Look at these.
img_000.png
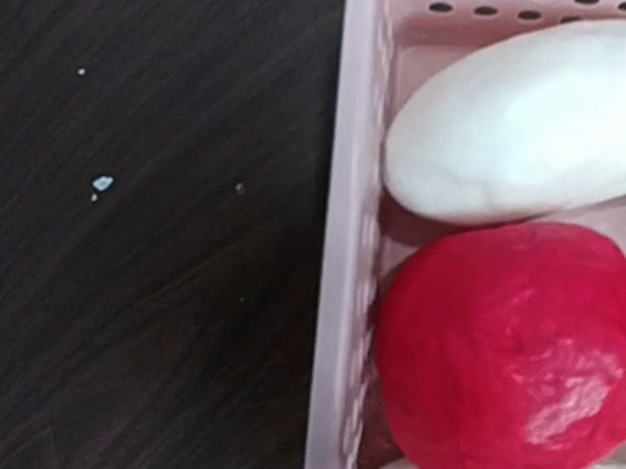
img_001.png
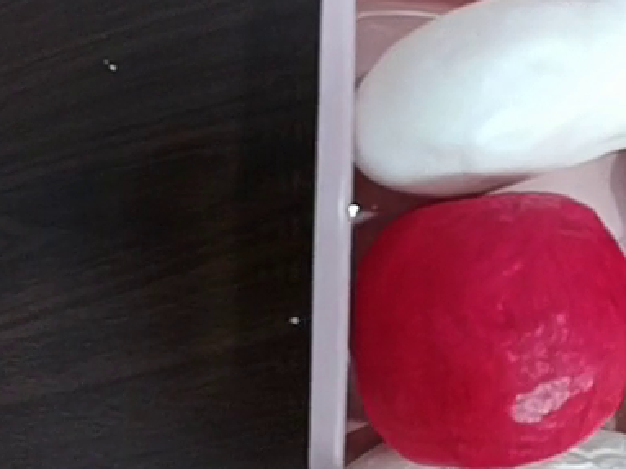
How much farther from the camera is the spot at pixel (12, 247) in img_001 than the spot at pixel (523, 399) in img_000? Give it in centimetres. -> 7.0 centimetres
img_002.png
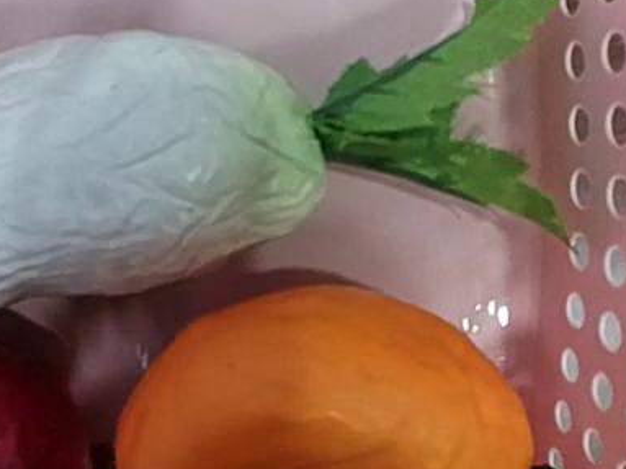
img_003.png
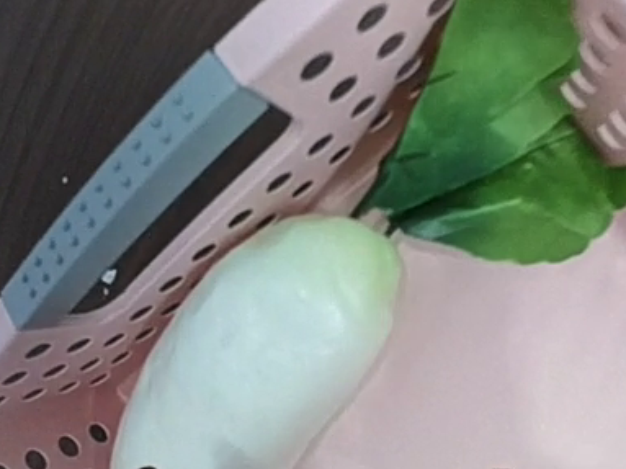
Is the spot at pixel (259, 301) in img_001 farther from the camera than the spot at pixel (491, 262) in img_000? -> Yep
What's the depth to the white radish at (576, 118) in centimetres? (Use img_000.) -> Around 12.2 centimetres
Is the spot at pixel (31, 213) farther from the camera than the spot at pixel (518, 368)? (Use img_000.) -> Yep
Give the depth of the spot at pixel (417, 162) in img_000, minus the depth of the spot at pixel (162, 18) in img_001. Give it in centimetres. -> -5.1 centimetres
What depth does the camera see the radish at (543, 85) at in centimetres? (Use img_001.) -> Around 11.8 centimetres
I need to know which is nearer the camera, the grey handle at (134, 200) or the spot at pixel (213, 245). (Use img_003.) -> The grey handle at (134, 200)
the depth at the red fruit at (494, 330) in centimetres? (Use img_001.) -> Around 10.7 centimetres
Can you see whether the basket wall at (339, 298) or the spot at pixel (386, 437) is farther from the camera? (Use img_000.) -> The spot at pixel (386, 437)
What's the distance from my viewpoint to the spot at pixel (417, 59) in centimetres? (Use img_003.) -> Around 12.3 centimetres
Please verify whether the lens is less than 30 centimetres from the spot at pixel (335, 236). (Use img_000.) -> Yep
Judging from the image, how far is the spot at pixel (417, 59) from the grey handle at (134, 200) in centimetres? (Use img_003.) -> Around 7.2 centimetres
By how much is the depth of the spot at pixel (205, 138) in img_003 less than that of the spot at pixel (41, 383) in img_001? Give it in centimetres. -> 7.9 centimetres
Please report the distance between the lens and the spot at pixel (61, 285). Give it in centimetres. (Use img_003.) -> Around 11.3 centimetres
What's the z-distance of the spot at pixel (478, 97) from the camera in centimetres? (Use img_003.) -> Around 11.3 centimetres
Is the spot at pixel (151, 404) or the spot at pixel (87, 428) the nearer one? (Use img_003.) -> The spot at pixel (151, 404)
